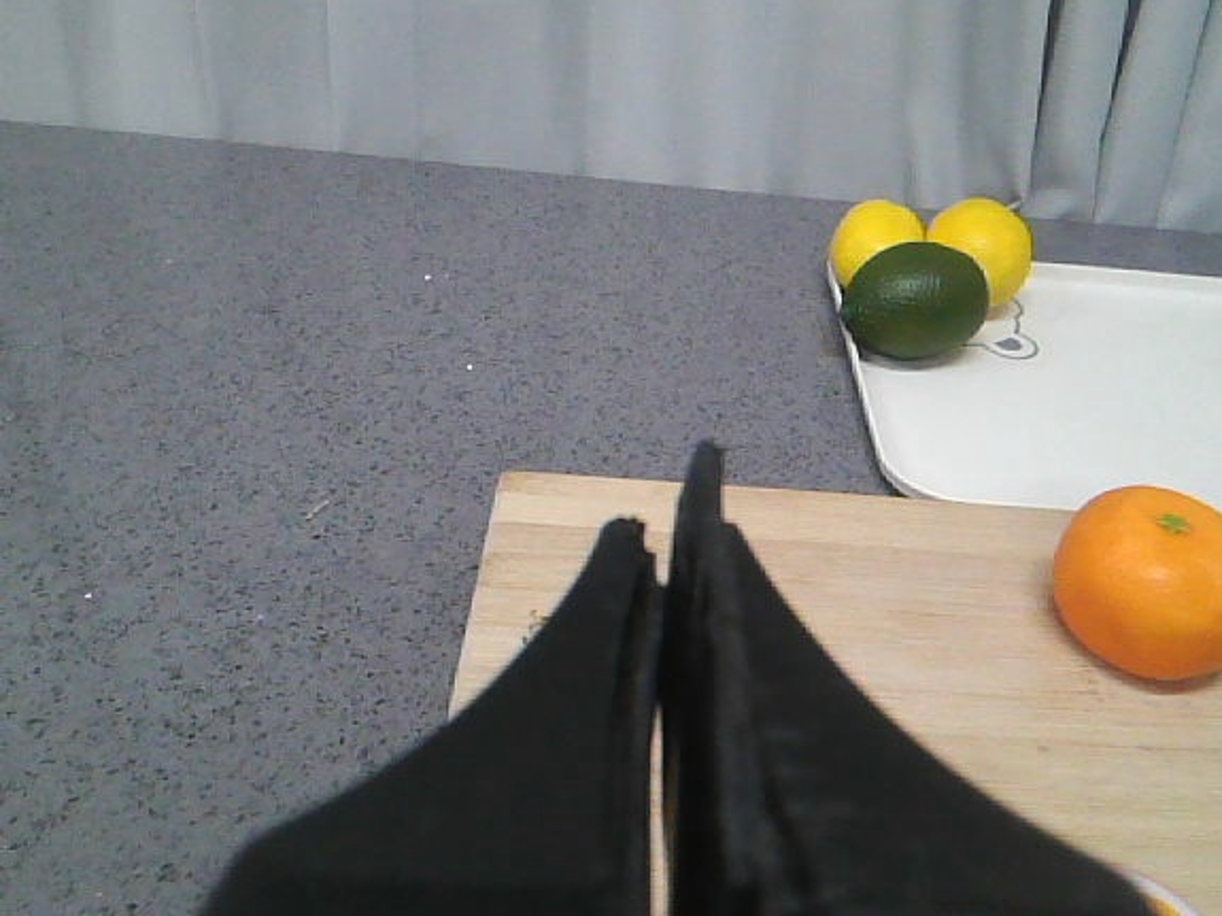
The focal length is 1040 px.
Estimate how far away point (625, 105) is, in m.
0.764
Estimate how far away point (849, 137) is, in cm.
78.1
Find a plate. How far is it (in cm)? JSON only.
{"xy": [1212, 389], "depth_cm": 61.2}
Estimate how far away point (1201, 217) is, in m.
0.823
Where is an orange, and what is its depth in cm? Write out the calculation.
Position in the image: (1159, 587)
Edge pixels: (1120, 665), (1202, 502)
Apparent size = sqrt((1202 - 1120)^2 + (665 - 502)^2) = 182 px
True size ≈ 6.9 cm
Distance = focal length * true size / apparent size = 1040 * 6.9 / 182 = 39.4 cm
